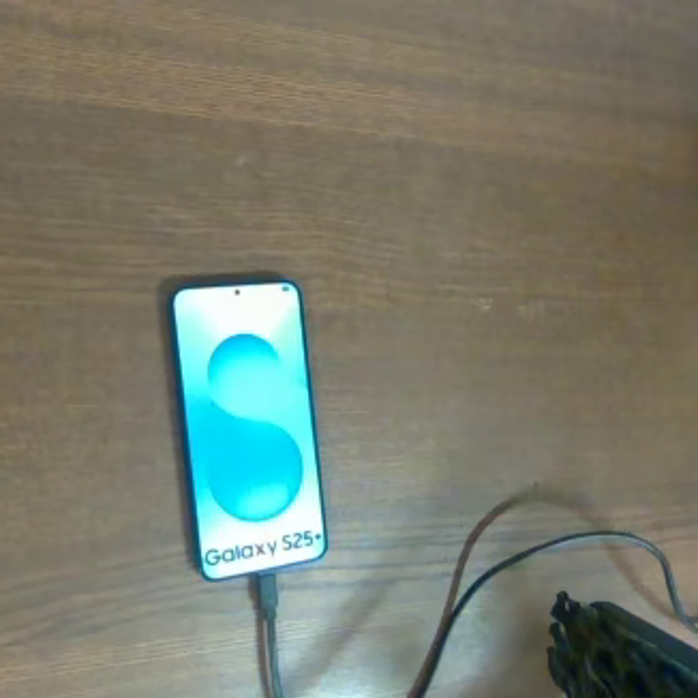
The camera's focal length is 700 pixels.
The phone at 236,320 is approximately 7 centimeters in width.
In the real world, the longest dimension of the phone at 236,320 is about 16 centimeters.
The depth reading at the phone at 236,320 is 38 centimeters.
